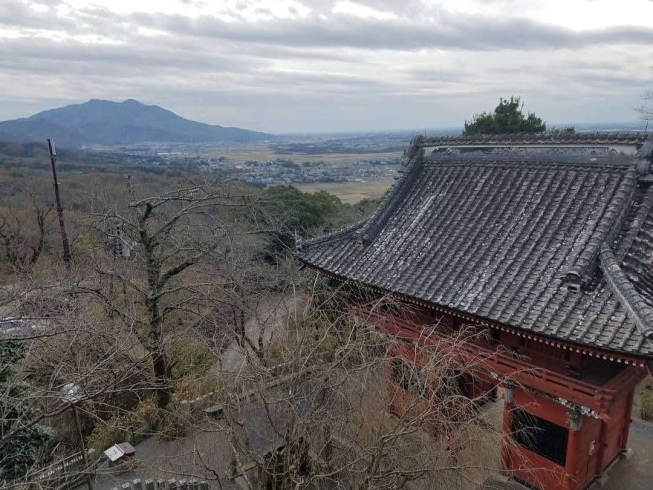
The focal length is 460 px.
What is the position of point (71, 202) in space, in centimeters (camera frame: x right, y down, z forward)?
(-2248, -375, 4084)

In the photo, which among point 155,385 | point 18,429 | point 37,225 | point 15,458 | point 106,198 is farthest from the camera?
point 37,225

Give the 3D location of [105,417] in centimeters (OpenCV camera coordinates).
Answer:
(-758, 591, 1588)

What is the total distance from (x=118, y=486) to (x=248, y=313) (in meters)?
6.91

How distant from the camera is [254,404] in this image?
962cm

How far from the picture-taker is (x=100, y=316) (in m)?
16.7

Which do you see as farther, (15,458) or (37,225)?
(37,225)

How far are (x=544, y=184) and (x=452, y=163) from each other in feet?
10.8

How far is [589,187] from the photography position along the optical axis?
11.3 meters

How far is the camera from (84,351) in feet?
43.9

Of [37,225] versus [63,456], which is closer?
[63,456]

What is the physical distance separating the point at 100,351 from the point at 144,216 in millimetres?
4134

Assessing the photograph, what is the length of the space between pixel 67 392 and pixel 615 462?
45.8 feet

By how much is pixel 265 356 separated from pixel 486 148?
29.0ft

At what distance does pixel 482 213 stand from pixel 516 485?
7002 millimetres

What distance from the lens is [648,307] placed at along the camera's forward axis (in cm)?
804

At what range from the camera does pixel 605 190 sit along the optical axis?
36.3ft

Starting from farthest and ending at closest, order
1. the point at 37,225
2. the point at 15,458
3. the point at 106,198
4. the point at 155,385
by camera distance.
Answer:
the point at 37,225 → the point at 106,198 → the point at 155,385 → the point at 15,458

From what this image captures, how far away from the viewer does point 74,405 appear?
830 cm

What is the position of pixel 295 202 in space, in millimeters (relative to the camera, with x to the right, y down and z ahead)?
(-2589, -3549, 38688)

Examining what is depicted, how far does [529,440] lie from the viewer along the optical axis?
11.7m

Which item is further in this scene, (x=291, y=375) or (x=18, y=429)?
(x=291, y=375)

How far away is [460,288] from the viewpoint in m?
10.8
